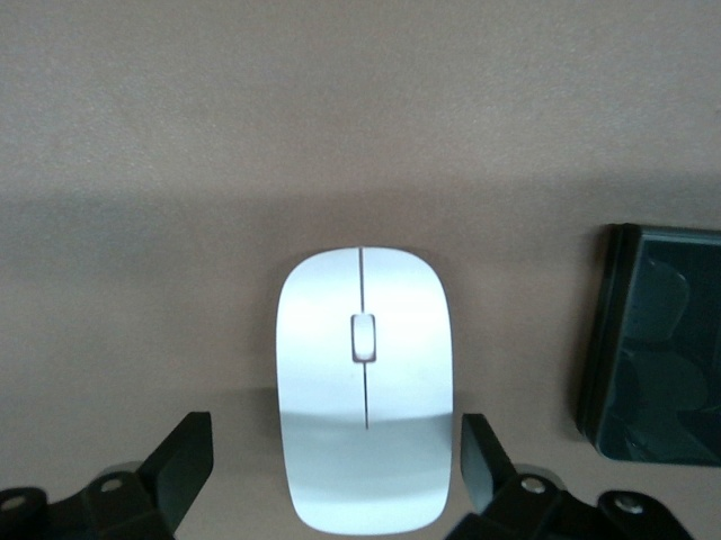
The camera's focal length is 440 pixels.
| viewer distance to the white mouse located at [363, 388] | 0.136 meters |
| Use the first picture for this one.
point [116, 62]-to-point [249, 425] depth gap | 0.029 meters |
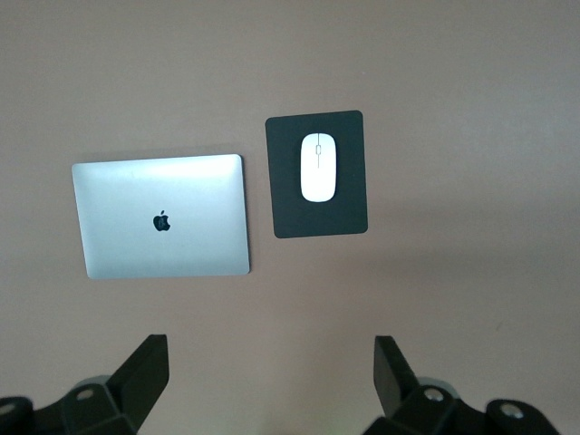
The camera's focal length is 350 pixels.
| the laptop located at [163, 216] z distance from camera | 0.617 meters |
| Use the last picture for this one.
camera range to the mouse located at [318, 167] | 0.580 meters |
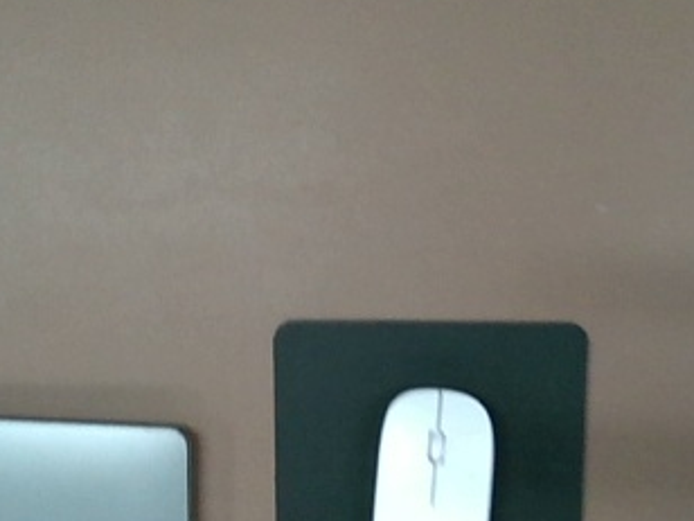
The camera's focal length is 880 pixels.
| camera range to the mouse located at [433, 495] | 0.432 meters |
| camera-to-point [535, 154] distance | 0.444 meters |
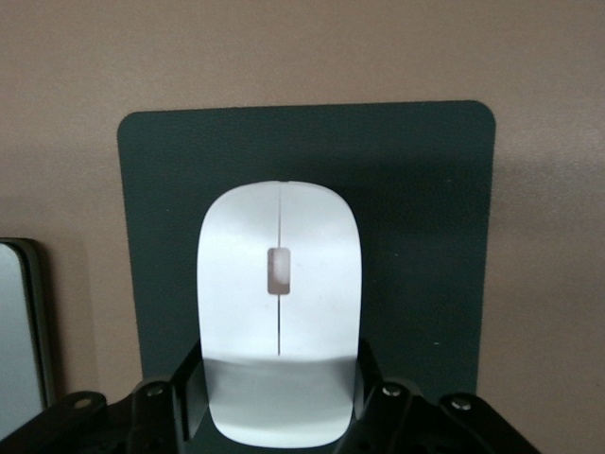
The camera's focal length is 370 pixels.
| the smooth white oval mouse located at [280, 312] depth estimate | 0.124 meters |
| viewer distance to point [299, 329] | 0.125 meters |
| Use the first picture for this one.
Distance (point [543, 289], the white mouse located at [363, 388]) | 0.073 meters |
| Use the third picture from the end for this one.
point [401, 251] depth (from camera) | 0.617 meters |
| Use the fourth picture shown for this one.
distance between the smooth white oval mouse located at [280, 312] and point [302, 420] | 0.048 meters |
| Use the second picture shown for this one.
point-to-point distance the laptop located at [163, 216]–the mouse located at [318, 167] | 0.284 meters |
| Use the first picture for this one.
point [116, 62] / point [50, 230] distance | 0.061 meters |
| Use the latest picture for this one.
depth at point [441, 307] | 0.165 meters |
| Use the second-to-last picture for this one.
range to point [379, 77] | 0.451 meters |
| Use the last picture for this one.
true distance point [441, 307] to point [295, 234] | 0.086 meters |
